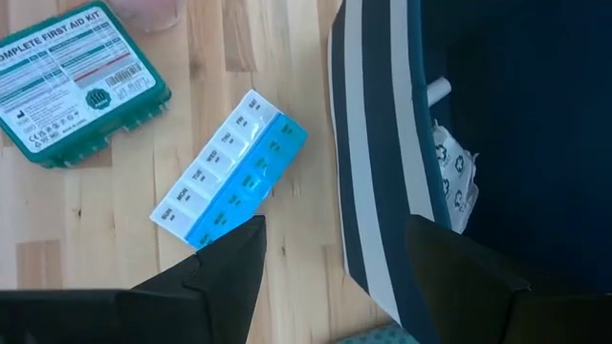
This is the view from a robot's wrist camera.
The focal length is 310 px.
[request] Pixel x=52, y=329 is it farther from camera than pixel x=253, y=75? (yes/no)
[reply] no
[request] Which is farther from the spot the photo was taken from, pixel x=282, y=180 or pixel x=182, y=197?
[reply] pixel x=282, y=180
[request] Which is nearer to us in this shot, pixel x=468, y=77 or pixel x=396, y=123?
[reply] pixel x=396, y=123
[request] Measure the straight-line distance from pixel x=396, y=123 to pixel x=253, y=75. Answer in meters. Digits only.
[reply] 0.255
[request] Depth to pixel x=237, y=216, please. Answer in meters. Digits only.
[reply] 0.357
